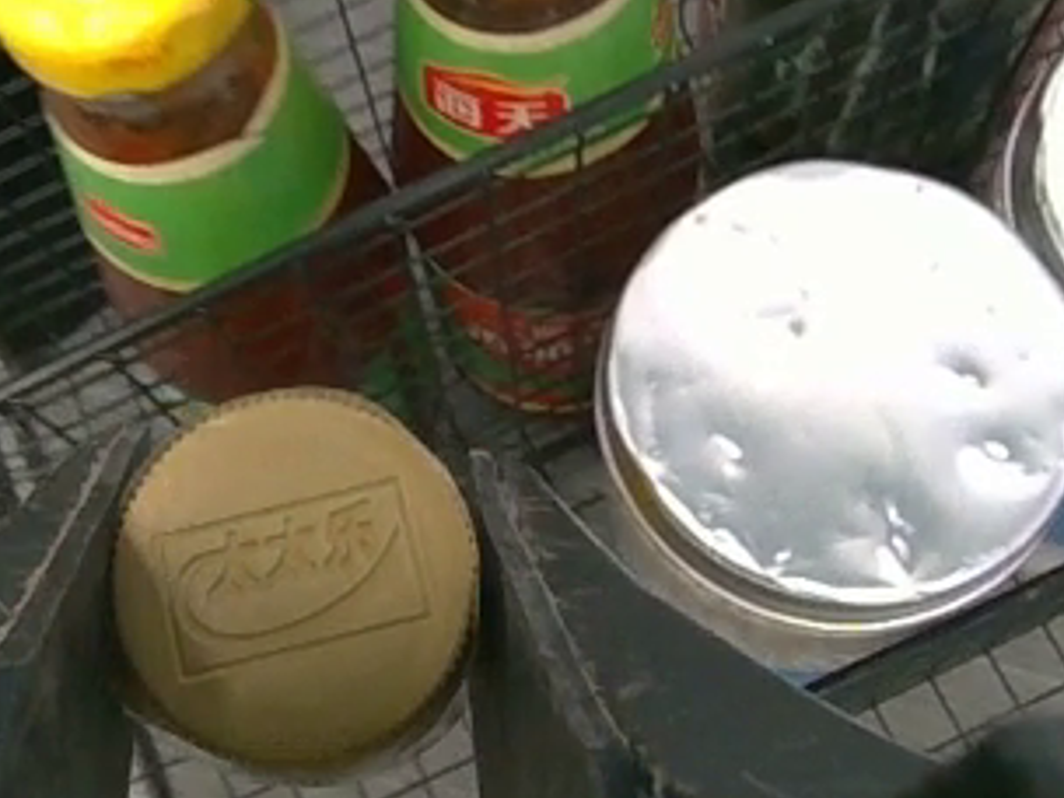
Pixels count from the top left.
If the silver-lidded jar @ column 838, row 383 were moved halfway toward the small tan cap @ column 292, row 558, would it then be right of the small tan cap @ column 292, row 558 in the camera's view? yes
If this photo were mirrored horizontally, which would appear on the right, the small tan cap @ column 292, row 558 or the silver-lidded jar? the small tan cap
